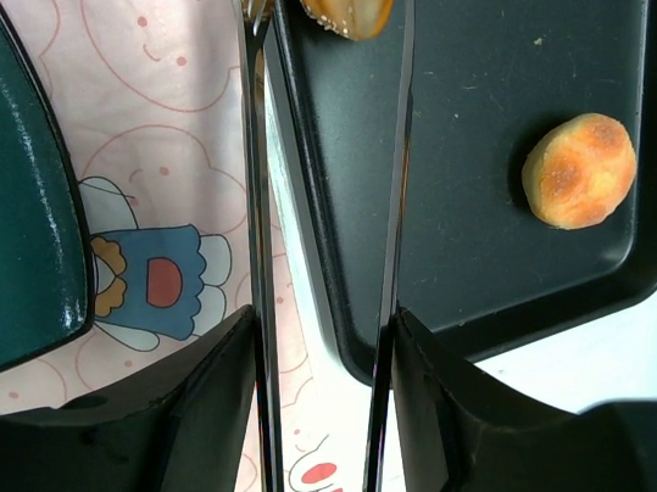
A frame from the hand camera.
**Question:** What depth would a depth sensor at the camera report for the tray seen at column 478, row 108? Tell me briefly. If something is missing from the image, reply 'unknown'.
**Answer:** Somewhere near 26.2 cm.

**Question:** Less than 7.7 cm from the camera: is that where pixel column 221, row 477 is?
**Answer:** no

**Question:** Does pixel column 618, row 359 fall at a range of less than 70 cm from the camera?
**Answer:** yes

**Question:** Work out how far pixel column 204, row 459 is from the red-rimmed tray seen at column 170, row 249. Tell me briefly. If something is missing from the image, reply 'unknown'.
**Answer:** unknown

